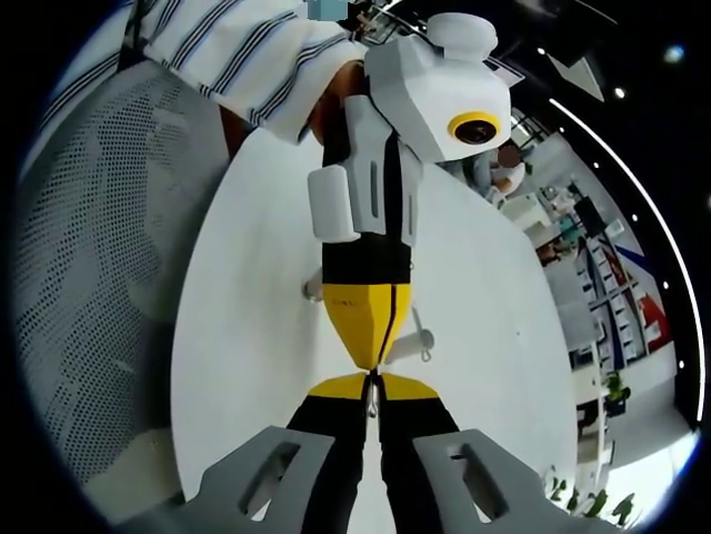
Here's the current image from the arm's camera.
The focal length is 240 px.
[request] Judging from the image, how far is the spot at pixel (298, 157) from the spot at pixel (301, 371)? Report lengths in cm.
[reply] It comes to 29.0cm.
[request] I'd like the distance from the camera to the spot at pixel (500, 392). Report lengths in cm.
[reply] Depth: 31.8cm.
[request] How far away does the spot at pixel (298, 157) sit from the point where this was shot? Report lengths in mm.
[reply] Around 312mm.
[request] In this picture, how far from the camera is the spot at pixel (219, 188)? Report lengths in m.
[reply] 0.218m or so.
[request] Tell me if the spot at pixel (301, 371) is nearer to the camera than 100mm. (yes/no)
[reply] No.
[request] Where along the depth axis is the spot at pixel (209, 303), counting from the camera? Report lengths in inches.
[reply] Roughly 6.6in.
